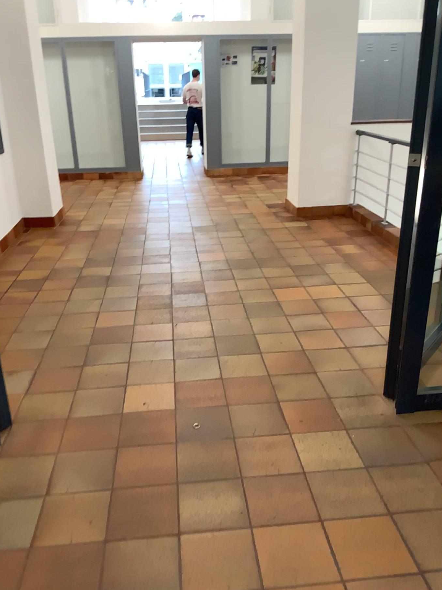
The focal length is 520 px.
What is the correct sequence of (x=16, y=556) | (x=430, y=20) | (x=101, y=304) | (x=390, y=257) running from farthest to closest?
(x=390, y=257), (x=101, y=304), (x=430, y=20), (x=16, y=556)

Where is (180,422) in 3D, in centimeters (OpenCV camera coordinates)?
(-19, 59, 242)

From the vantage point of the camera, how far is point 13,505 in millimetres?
1961

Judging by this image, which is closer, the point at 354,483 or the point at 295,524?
the point at 295,524

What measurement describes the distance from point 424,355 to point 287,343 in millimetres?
928

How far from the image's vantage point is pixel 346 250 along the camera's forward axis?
4.73 meters

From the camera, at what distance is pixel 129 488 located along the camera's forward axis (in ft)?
6.67

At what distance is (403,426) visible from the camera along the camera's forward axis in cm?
235

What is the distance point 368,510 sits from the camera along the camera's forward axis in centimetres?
191

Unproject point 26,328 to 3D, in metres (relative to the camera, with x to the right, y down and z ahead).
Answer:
(-1.26, 0.22, 3.38)

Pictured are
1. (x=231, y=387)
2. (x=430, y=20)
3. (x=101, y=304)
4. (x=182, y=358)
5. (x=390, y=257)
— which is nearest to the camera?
(x=430, y=20)

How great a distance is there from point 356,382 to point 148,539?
4.46ft

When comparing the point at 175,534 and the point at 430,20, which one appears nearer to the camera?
the point at 175,534

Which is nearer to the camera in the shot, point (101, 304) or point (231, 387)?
point (231, 387)

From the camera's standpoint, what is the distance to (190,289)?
3951 mm

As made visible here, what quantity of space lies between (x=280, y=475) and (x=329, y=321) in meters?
1.49

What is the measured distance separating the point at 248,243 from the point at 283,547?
3477 mm

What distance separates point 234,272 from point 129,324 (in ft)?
3.89

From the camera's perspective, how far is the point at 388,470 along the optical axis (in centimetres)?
209

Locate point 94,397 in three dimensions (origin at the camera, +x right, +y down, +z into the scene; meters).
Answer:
(-0.63, 0.51, 2.62)

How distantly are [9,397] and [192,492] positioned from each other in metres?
1.08

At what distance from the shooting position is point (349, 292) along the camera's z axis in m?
3.84

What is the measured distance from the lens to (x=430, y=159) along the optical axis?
2058mm
